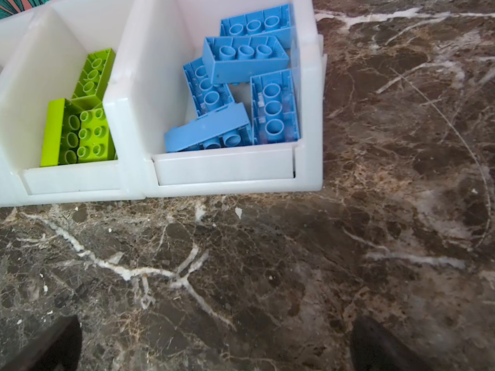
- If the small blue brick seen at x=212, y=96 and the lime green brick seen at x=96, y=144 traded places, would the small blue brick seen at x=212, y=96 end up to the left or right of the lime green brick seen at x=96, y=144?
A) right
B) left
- B
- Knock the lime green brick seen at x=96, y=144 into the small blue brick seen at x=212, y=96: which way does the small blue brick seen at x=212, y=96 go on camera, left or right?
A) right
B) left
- A
